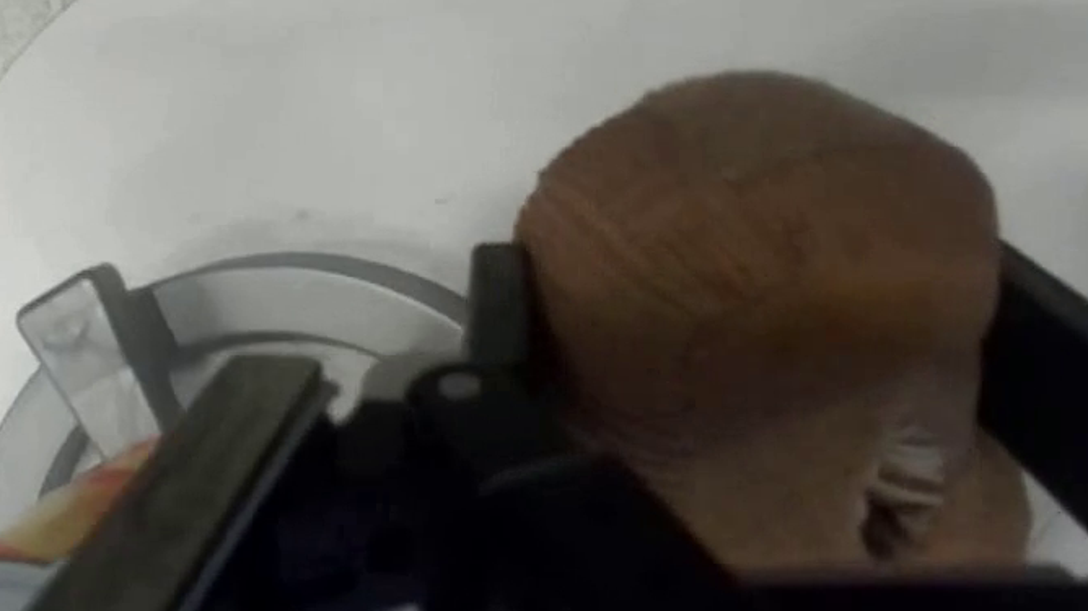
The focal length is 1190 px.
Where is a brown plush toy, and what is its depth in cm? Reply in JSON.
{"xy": [759, 240], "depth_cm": 14.3}
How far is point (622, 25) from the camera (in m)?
0.21
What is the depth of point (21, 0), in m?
0.75
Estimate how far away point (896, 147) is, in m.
0.15
